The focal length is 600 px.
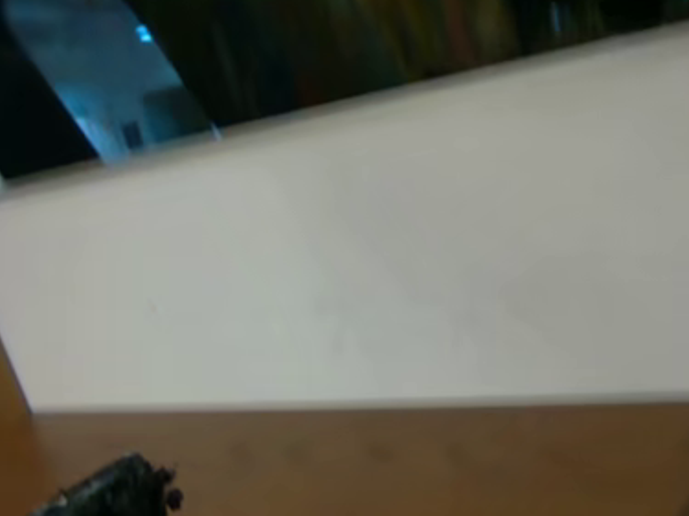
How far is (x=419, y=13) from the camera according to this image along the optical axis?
65.4 centimetres

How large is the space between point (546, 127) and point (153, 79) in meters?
0.57

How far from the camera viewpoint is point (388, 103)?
65.1 centimetres

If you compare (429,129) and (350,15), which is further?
(350,15)

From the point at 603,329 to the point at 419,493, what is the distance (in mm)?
258

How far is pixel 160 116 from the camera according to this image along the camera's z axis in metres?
0.89

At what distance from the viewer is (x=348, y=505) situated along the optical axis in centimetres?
58.0

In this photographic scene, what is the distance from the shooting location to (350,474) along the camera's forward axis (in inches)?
24.86

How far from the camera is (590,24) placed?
0.57 meters

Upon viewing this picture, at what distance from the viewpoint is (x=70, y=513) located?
81mm

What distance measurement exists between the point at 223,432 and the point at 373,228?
0.35 metres

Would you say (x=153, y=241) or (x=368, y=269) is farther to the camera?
(x=153, y=241)

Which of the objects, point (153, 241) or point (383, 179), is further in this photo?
point (153, 241)

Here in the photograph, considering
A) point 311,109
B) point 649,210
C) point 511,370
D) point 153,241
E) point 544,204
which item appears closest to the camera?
point 649,210

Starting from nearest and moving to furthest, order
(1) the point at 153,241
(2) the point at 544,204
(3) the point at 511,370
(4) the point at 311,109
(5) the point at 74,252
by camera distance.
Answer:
1. (2) the point at 544,204
2. (3) the point at 511,370
3. (4) the point at 311,109
4. (1) the point at 153,241
5. (5) the point at 74,252

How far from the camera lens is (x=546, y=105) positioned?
1.885 ft

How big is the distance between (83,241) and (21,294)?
0.18m

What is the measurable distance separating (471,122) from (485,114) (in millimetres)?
17

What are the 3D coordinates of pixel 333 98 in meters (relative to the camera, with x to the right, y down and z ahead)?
(-0.010, -0.193, 0.735)

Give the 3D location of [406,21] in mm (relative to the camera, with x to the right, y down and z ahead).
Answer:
(71, -263, 664)

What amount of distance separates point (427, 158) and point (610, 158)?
0.19 metres

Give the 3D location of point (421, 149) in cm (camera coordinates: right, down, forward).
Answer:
(8.6, -11.8, 64.7)

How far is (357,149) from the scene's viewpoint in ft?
2.24
